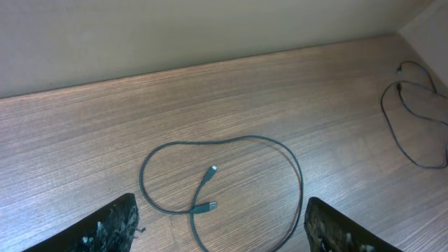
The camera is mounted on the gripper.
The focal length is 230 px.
In the wrist camera view, aligning the jaws with the small plug near (201,208) takes a move of 3.8 centimeters to the left and 21.8 centimeters down.
The camera sees the small plug near (201,208) at a depth of 37.9 centimeters.
